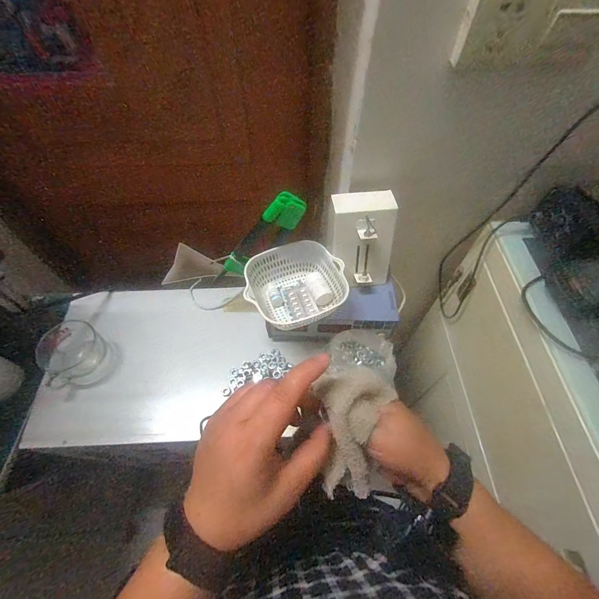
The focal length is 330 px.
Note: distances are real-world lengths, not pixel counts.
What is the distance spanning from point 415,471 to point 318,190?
28.25 inches

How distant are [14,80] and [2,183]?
0.622 feet

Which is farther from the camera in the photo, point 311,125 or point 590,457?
point 311,125

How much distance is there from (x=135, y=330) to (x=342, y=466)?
58.9cm

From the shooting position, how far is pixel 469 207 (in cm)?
83.5

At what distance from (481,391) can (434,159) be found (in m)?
0.566

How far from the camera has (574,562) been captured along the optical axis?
0.475 m

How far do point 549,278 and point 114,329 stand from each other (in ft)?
2.835

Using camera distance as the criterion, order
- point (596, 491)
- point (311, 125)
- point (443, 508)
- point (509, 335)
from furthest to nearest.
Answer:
point (311, 125) > point (509, 335) > point (596, 491) > point (443, 508)

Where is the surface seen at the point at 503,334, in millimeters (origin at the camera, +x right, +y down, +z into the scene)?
(390, 67, 624)

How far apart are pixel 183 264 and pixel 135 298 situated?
13.5cm

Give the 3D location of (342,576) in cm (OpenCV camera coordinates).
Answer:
(3.8, 24.1, 28.3)

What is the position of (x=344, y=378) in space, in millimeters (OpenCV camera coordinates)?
(36, 63, 260)

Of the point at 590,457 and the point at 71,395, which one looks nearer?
the point at 590,457

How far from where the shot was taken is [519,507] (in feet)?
1.951

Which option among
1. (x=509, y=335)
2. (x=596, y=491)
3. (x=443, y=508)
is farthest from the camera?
(x=509, y=335)

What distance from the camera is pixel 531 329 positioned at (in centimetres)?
54.8

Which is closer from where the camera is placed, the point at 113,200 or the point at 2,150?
the point at 2,150

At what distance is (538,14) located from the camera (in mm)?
386

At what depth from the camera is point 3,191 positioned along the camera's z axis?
25.28 inches

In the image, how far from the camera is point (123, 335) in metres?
0.689

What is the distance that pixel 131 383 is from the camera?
0.680m

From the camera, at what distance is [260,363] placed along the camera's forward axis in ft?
2.174
